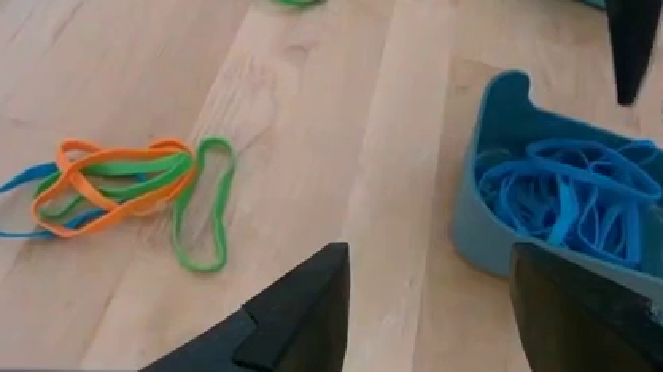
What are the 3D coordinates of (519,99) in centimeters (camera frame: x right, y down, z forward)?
(10.5, -4.8, 27.7)

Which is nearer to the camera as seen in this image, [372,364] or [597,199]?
[372,364]

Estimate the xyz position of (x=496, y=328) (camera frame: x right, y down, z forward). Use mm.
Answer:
(84, 72, 254)

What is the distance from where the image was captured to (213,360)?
62mm

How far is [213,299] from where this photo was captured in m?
0.25

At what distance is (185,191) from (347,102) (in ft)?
0.36

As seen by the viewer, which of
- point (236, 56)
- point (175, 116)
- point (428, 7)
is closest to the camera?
point (175, 116)

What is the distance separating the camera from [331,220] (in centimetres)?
27.6

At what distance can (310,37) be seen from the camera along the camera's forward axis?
13.57 inches

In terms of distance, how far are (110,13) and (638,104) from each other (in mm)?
362

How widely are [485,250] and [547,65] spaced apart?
0.606 ft

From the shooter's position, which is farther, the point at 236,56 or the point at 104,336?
the point at 236,56

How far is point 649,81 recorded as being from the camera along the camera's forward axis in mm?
365

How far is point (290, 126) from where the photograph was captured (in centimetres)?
30.5

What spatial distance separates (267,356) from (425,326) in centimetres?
20.2

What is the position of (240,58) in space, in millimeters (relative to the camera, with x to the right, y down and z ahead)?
(-55, -80, 328)

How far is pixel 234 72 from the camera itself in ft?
1.05

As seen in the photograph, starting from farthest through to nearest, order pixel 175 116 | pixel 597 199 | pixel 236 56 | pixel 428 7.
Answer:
pixel 428 7
pixel 236 56
pixel 175 116
pixel 597 199

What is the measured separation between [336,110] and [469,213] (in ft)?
0.38

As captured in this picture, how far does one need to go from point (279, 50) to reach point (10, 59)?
5.88 inches

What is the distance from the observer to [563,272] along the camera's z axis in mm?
86

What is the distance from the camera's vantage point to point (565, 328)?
80 mm

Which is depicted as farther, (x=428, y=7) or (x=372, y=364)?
(x=428, y=7)
